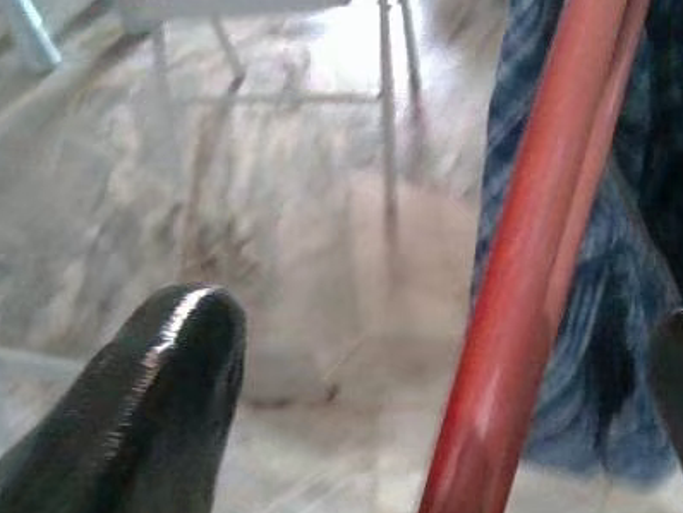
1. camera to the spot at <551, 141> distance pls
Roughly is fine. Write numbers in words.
one hundred twenty millimetres
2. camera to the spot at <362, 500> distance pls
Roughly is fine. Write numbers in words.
eight hundred eighty-four millimetres
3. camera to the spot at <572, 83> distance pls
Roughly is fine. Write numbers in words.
one hundred twenty-four millimetres
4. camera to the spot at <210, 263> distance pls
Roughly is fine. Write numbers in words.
one thousand two hundred nine millimetres
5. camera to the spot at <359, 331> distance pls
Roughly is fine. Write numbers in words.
one thousand fifty-six millimetres
